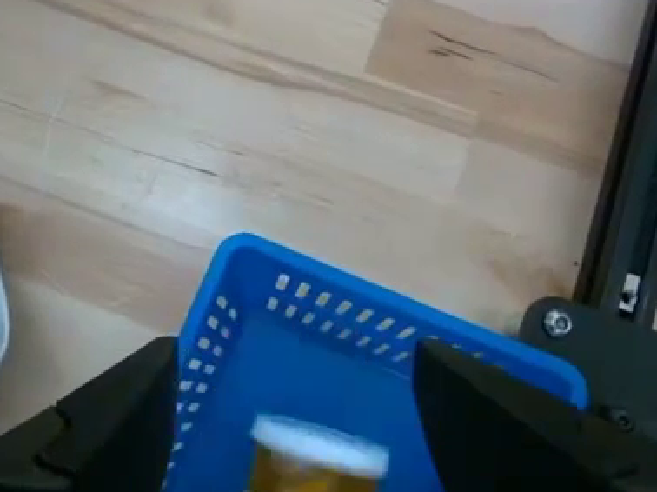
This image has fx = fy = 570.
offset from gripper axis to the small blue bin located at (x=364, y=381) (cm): 3.5 to the right / 6.3 down
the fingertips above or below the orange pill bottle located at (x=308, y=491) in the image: above
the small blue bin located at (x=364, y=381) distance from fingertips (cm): 11.5
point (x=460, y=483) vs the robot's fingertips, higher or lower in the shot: lower
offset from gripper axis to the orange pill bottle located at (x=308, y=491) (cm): 0.8 to the right / 6.4 down
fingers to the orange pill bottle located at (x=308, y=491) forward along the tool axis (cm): 3.4
